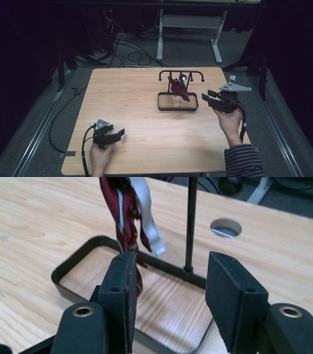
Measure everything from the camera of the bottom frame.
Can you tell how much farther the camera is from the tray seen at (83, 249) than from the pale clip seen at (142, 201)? Approximately 14.3 centimetres
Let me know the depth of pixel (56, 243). Approximately 38.6 centimetres
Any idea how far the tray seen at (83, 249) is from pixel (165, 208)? Approximately 17.5 centimetres
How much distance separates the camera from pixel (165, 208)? Approximately 43.9 centimetres
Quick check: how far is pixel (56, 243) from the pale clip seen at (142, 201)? Approximately 24.1 centimetres
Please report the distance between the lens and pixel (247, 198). Approximately 154.9 centimetres
